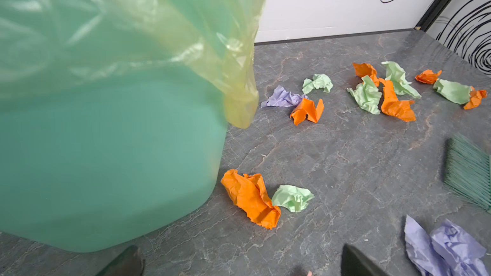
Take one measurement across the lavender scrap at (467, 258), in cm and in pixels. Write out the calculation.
True size: about 5.0 cm
Endpoints: (452, 274), (481, 245)
Size in the image = sqrt((481 - 452)^2 + (274 - 245)^2) = 41 px
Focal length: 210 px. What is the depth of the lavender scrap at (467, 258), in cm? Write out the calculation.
Depth = focal length * true size / size in the image = 210 * 5.0 / 41 = 25.6 cm
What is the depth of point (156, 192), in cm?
16.9
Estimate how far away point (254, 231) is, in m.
0.261
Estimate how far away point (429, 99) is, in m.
0.472
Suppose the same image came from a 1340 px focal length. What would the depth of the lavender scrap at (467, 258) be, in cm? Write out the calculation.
Depth = focal length * true size / size in the image = 1340 * 5.0 / 41 = 163.4 cm
